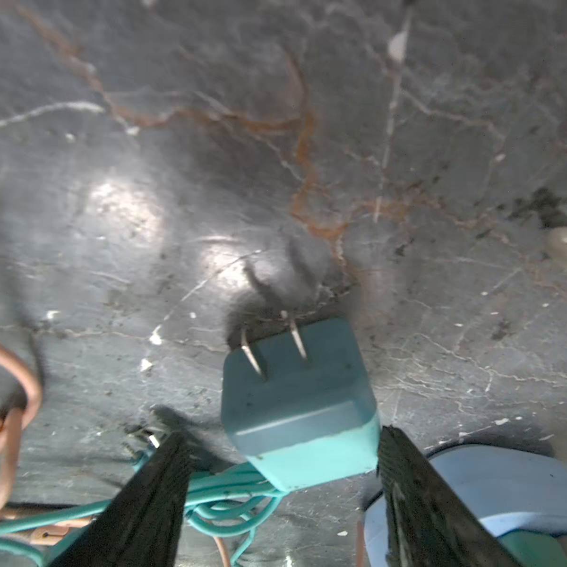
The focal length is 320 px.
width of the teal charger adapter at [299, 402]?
Just about 4.1 cm.
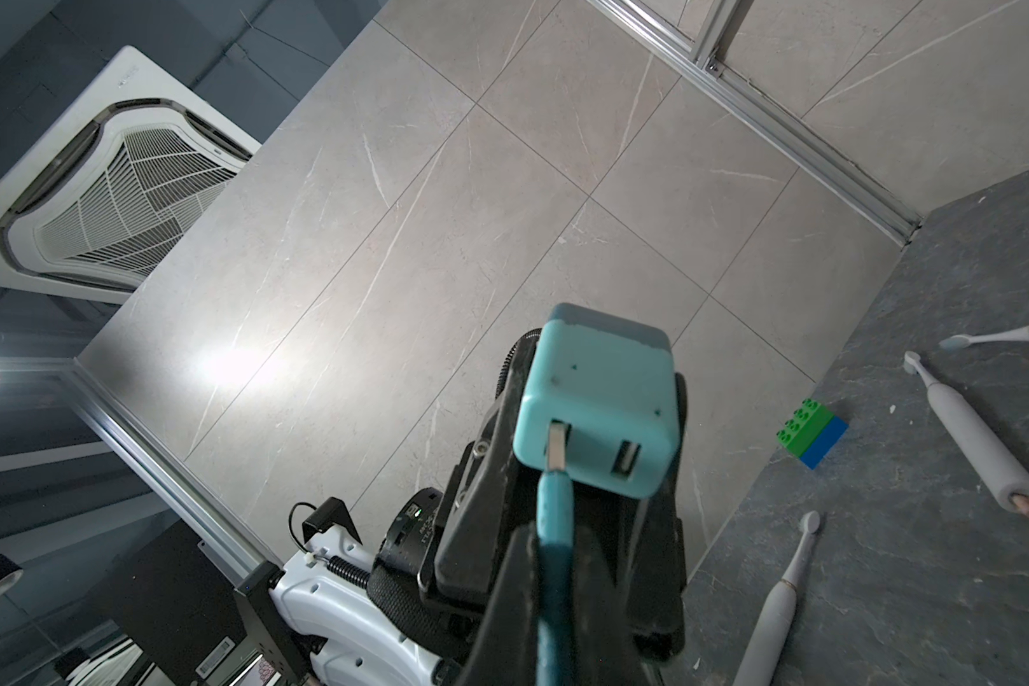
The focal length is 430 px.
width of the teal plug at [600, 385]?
Just about 3.9 cm.
